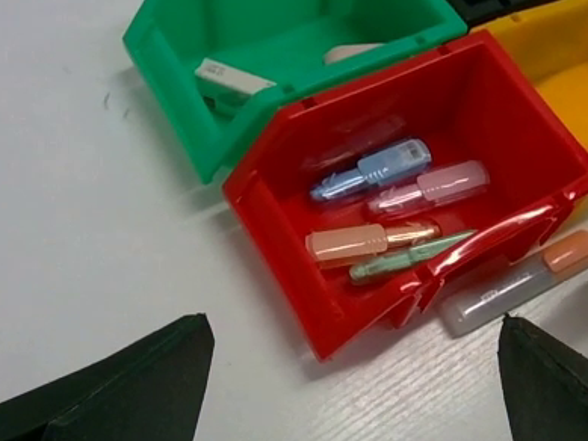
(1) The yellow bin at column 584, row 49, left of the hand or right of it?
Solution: Right.
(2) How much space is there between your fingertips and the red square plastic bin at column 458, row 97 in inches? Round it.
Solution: 11 inches.
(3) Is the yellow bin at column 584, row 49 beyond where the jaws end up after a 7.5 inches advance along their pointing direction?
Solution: Yes.
